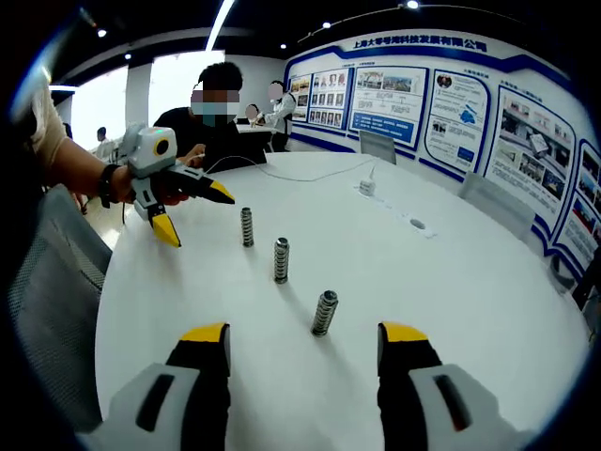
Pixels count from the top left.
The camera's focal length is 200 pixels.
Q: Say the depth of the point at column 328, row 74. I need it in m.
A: Its depth is about 2.639 m.
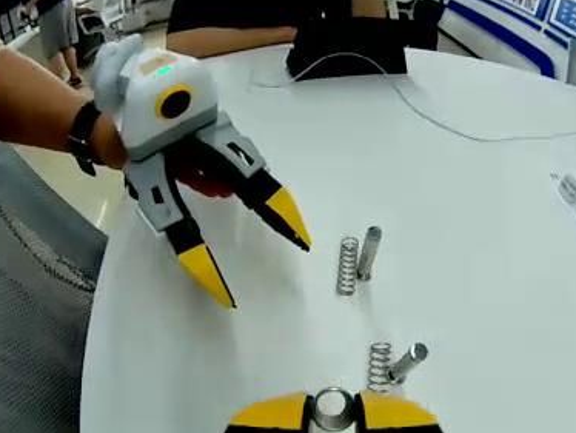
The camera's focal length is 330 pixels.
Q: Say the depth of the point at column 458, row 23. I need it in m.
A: Its depth is about 2.907 m.
